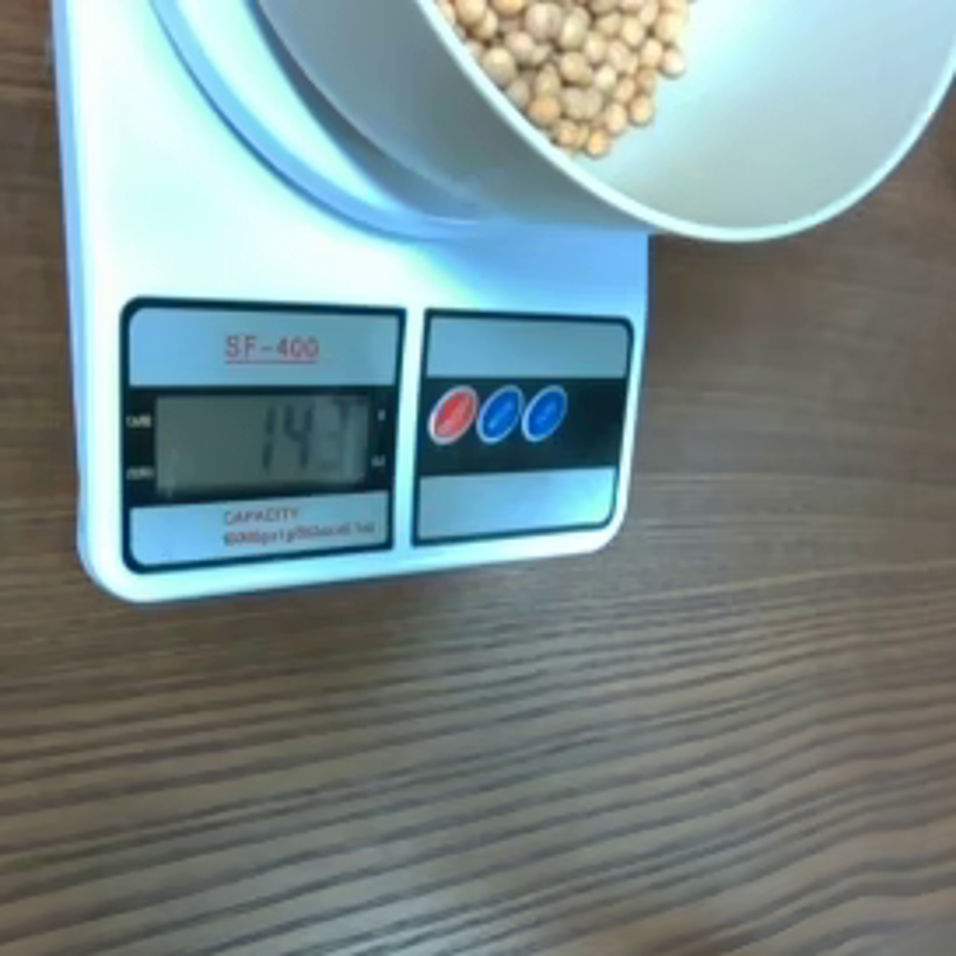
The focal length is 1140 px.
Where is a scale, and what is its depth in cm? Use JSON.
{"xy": [355, 348], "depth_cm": 25.1}
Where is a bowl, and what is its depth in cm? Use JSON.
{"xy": [800, 103], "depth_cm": 23.5}
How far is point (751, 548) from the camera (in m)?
0.365
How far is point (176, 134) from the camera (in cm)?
21.9
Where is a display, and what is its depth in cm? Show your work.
Location: (246, 442)
Endpoints: (263, 398), (265, 493)
Apparent span = sqrt((265 - 263)**2 + (493 - 398)**2) = 95 px
Actual span ~ 2.0 cm
Depth = focal length * actual span / apparent span = 1140 * 2.0 / 95 = 24.0 cm
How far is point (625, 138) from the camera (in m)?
0.250
